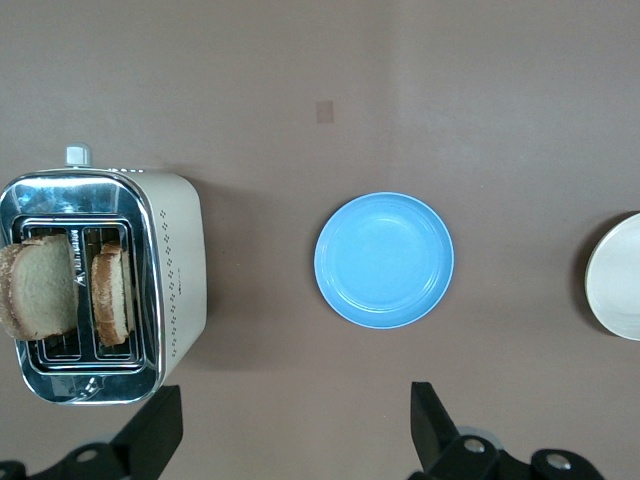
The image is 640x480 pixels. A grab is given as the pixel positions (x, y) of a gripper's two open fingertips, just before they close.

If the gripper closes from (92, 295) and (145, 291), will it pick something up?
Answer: Yes

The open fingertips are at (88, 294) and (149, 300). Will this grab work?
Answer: Yes

